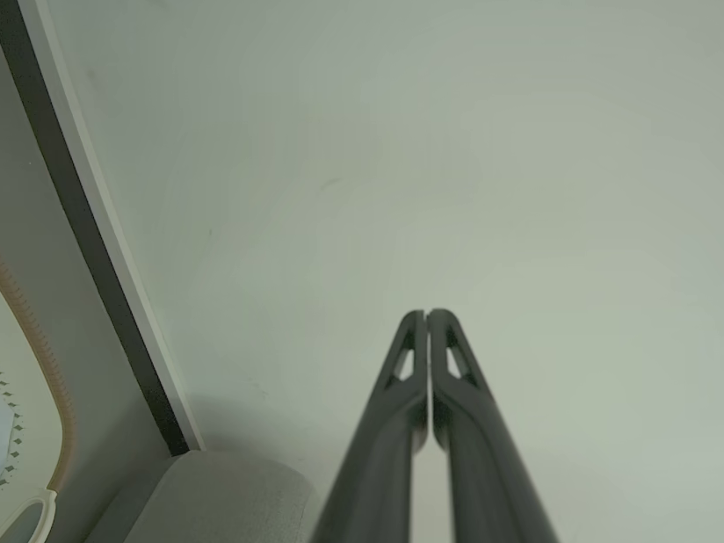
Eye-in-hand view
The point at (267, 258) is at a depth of 640 mm.
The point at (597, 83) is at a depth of 463 mm.
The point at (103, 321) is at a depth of 713 mm.
